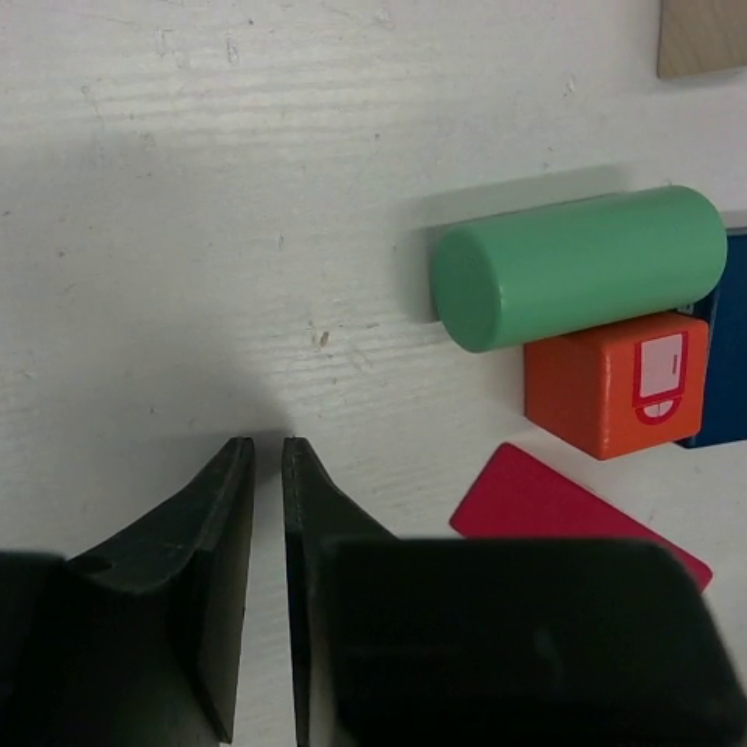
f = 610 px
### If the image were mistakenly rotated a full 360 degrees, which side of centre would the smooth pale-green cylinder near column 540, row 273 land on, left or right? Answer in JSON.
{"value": "right"}

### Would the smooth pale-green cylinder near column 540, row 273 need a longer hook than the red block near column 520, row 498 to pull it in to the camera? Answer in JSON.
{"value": "no"}

